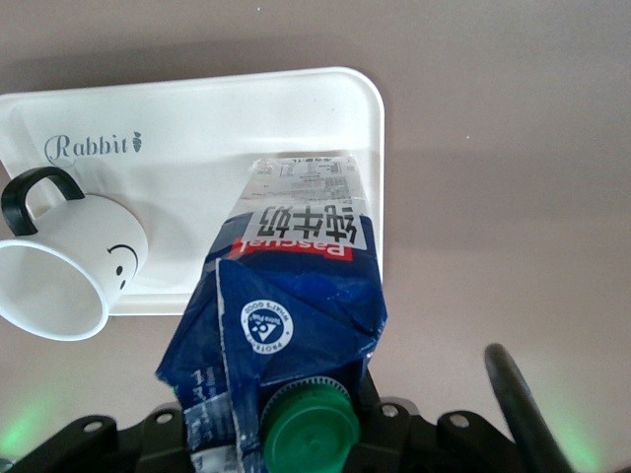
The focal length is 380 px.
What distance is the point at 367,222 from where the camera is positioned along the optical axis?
0.175 metres

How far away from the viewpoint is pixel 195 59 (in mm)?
269

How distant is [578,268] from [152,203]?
384mm

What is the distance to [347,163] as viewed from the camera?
27.4 centimetres

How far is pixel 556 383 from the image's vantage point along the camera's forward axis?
0.428 meters

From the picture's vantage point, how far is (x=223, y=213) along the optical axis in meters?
0.330

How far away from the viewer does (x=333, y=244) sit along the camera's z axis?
0.149 meters

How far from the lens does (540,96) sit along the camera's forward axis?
0.882 ft

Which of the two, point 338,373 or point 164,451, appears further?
point 338,373

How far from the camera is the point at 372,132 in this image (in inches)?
11.18

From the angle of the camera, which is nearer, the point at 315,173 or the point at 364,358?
the point at 364,358

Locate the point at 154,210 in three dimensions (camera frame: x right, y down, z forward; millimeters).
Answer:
(-143, -24, 332)

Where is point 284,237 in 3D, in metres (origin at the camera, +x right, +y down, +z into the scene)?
(-0.013, 0.000, 0.152)

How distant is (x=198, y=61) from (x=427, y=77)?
0.162 metres

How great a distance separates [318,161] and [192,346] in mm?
191

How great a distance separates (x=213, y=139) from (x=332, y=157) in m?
0.094

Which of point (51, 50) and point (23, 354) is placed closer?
point (51, 50)
